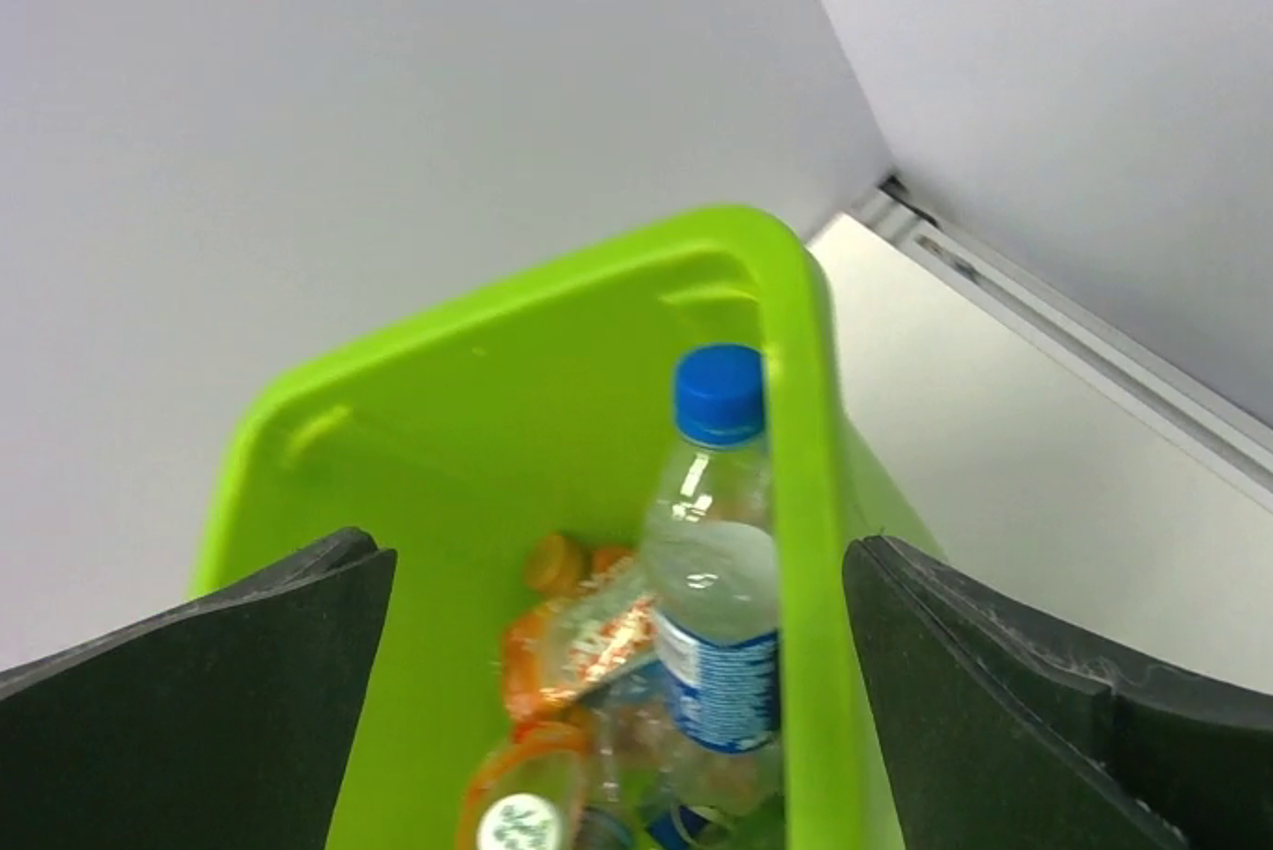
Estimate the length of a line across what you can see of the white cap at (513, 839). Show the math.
Real span ≈ 3.2 cm
Edges: (478, 839), (562, 839)
Span in pixels = 562 - 478 = 84 px
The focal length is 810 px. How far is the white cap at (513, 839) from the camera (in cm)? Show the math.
Depth = focal length · real span / span in pixels = 810 · 3.2 / 84 = 30.9 cm
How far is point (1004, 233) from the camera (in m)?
0.618
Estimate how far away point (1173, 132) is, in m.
0.377
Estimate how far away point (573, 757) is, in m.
0.384
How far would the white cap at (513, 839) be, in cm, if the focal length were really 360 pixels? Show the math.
Depth = focal length · real span / span in pixels = 360 · 3.2 / 84 = 13.7 cm
